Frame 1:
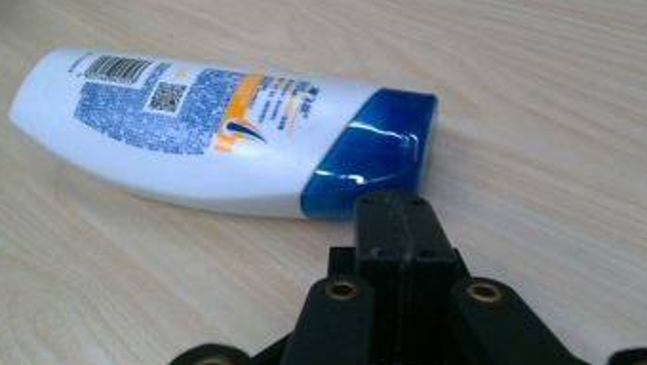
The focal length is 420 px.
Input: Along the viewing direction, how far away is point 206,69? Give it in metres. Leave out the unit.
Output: 0.162
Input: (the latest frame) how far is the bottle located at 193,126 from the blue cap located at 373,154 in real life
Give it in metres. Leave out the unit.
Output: 0.066
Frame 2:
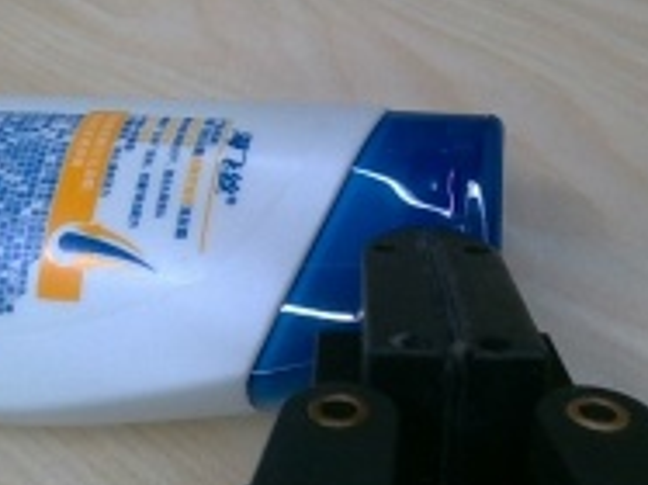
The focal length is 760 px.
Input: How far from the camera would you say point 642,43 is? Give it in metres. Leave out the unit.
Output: 0.168
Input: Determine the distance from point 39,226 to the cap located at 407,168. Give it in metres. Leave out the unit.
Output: 0.060
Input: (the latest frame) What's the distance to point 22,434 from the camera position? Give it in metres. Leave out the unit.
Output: 0.143
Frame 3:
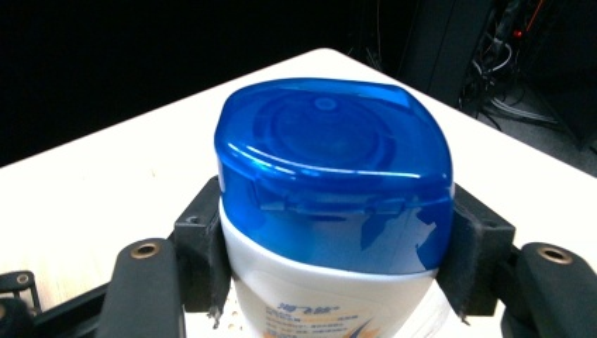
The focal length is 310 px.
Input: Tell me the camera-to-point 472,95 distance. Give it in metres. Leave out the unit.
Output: 1.327
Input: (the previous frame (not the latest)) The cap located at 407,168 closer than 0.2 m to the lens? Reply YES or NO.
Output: YES.
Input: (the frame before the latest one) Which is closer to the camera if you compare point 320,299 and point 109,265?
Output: point 320,299
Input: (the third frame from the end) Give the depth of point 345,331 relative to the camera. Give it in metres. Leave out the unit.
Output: 0.061
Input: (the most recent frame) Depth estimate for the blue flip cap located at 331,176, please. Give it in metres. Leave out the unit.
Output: 0.058
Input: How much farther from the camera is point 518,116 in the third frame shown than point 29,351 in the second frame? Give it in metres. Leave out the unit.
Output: 1.256
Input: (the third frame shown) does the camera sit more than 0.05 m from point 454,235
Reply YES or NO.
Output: YES.
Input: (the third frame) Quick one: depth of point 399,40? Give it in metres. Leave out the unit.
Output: 1.231
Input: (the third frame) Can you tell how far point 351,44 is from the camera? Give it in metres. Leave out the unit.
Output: 1.291
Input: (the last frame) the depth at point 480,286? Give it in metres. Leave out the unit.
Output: 0.072
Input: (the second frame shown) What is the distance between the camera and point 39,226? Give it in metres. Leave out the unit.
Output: 0.121
